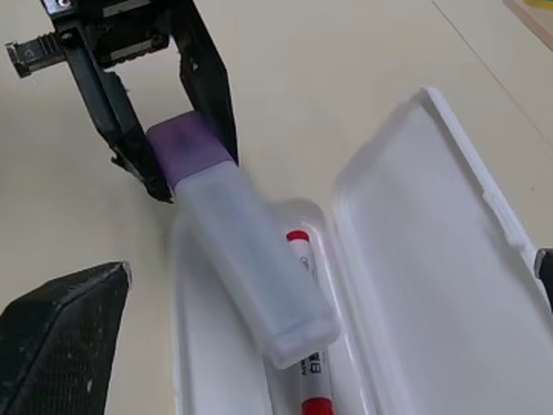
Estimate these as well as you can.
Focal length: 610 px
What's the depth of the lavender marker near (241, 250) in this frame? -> About 8.5 inches.
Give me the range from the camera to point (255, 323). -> About 8.2 inches.
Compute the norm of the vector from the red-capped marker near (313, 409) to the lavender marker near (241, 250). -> About 3.4 inches.
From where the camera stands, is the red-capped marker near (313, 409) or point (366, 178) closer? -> The red-capped marker near (313, 409).
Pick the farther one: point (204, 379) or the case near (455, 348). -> Point (204, 379).
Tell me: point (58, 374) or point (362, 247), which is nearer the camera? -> Point (58, 374).
